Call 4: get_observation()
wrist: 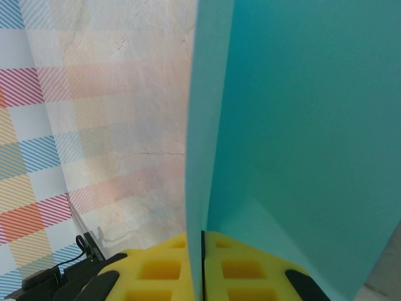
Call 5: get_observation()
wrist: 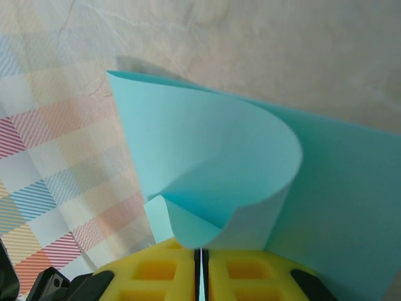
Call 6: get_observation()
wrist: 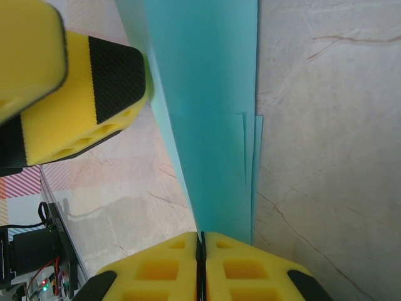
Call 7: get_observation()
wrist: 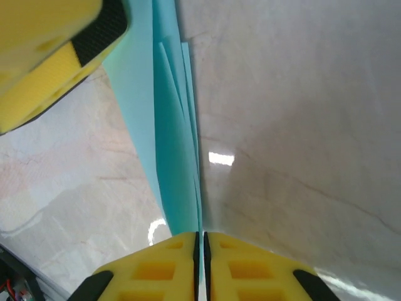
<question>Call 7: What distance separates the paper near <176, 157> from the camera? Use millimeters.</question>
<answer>~95 mm</answer>
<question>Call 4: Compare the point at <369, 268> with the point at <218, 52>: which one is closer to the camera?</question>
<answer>the point at <369, 268></answer>
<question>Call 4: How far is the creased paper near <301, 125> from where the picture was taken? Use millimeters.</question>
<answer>~83 mm</answer>
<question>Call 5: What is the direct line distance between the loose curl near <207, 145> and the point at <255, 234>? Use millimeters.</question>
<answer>~29 mm</answer>
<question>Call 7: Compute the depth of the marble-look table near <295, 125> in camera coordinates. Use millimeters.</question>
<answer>~69 mm</answer>
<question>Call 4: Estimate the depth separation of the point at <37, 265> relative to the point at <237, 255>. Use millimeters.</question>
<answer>~637 mm</answer>
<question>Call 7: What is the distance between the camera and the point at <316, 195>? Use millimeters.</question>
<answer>~73 mm</answer>
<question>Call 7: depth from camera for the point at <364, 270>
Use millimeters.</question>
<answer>~73 mm</answer>
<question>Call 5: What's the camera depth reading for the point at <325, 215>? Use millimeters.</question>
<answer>~53 mm</answer>
